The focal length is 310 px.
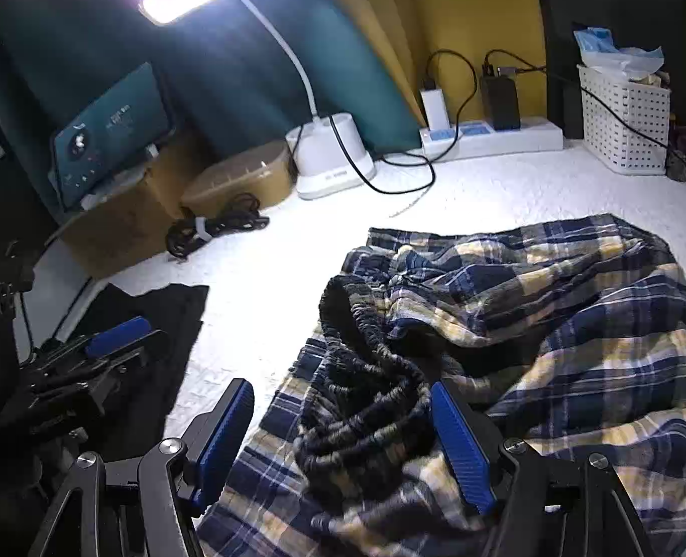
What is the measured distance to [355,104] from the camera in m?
0.34

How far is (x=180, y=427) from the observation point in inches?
7.67

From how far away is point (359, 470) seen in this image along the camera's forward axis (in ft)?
0.37

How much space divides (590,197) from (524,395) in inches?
9.11

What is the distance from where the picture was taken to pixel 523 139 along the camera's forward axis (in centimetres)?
30.3

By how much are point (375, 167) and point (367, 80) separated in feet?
0.38

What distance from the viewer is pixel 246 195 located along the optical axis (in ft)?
1.21

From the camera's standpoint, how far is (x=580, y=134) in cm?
28.8

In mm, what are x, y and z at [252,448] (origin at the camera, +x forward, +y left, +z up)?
(158, 54, -99)

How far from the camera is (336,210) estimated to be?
1.100ft

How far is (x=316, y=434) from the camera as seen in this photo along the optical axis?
4.63 inches

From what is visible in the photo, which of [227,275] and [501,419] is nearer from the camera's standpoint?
[501,419]

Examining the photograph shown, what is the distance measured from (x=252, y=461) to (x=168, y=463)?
4.36 inches

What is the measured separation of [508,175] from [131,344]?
0.36 meters

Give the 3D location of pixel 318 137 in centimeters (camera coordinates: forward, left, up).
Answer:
(36.0, 3.0, 17.7)

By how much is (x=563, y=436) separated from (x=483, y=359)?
0.189 ft

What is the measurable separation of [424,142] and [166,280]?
0.36 meters

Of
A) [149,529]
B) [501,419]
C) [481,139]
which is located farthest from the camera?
[481,139]

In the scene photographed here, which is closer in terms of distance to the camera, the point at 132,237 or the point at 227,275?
the point at 227,275

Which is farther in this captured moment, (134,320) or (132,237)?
(132,237)

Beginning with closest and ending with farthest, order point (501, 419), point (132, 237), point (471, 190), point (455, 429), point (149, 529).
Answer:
point (149, 529) → point (455, 429) → point (501, 419) → point (471, 190) → point (132, 237)

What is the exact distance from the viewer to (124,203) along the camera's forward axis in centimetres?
35.1

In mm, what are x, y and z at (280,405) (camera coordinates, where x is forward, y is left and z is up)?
(174, 38, -76)
